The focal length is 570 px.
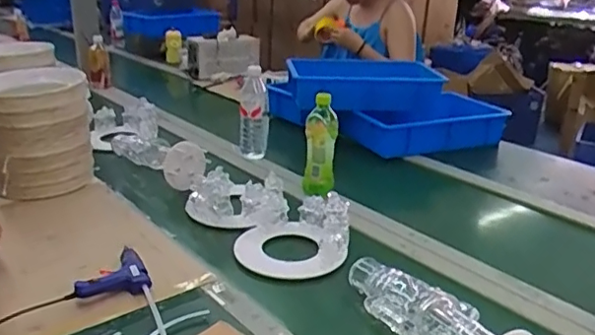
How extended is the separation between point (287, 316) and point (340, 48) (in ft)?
5.574

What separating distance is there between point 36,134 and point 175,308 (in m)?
0.470

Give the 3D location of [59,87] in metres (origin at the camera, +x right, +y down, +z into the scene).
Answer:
(-0.472, -0.159, 1.128)

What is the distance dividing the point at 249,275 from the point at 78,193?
1.543 feet

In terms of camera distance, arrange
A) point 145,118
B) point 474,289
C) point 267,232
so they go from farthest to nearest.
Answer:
point 145,118
point 267,232
point 474,289

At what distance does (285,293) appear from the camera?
907 millimetres

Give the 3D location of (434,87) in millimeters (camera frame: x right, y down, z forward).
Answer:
(361, -211, 1493)

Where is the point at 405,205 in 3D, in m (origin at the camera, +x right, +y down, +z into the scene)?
(0.320, 0.112, 1.686)

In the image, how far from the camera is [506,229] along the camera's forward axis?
2.697 metres

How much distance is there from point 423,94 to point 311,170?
0.474m

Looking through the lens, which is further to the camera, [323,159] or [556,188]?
[556,188]

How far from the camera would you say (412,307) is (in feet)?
2.449

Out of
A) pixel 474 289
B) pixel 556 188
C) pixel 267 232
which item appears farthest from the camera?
pixel 556 188

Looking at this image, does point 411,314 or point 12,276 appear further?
point 12,276

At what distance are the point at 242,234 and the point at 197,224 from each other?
0.104 metres

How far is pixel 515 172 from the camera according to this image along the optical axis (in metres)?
1.518

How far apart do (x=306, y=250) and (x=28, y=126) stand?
55.7 centimetres

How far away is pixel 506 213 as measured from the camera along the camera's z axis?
272.8 centimetres

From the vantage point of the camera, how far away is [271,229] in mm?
1059

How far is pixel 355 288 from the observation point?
878 mm

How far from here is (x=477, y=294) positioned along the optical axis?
0.917m

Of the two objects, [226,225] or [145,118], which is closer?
[226,225]

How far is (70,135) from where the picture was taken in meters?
1.106
